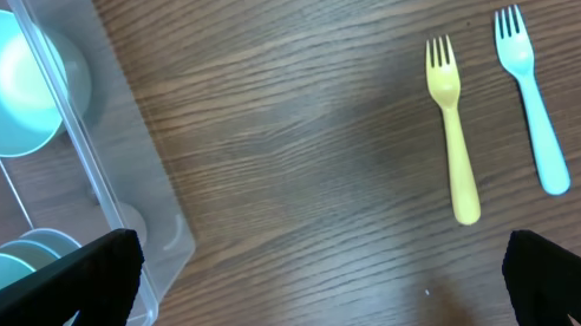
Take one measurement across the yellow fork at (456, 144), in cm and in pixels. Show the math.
Real span ≈ 15.8 cm
Edge pixels: (435, 39), (472, 223)
Span in the image = √((472 - 435)² + (223 - 39)²) = 188 px
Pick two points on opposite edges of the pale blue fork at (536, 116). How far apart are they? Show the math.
Real span ≈ 15.7 cm
Edge pixels: (501, 9), (562, 193)
Span in the image = √((562 - 501)² + (193 - 9)²) = 194 px
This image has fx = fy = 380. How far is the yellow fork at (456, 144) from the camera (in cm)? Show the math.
Depth = focal length · real span / span in the image = 380 · 15.8 / 188 = 31.9 cm
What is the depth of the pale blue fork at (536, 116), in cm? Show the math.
Depth = focal length · real span / span in the image = 380 · 15.7 / 194 = 30.8 cm
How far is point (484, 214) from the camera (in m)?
0.329
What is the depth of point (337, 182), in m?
0.341
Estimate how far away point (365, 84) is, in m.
0.325
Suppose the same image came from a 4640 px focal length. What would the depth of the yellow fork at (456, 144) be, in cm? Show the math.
Depth = focal length · real span / span in the image = 4640 · 15.8 / 188 = 390.0 cm
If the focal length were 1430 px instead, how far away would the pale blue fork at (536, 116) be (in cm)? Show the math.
Depth = focal length · real span / span in the image = 1430 · 15.7 / 194 = 115.7 cm
